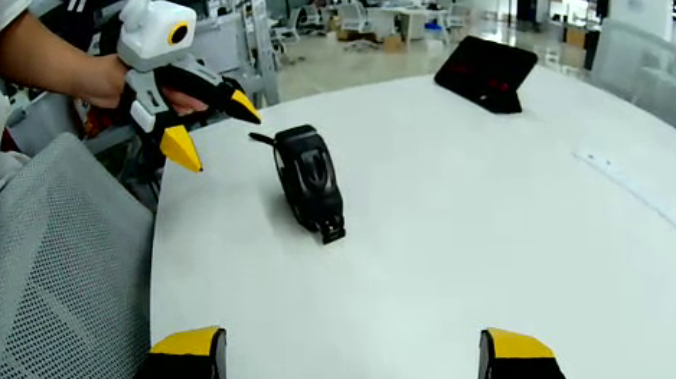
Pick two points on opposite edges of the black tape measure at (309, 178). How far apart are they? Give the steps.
Actual size ~ 11.7 cm
Endpoints: (283, 132), (342, 237)
Size in the image = sqrt((342 - 283)**2 + (237 - 132)**2) = 120 px
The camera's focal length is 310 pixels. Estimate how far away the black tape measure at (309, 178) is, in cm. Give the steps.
Depth = focal length * actual size / size in the image = 310 * 11.7 / 120 = 30.2 cm
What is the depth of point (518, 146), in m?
0.384
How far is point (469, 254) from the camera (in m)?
0.244
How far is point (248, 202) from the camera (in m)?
0.340
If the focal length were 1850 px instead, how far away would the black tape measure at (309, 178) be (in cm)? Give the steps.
Depth = focal length * actual size / size in the image = 1850 * 11.7 / 120 = 180.4 cm
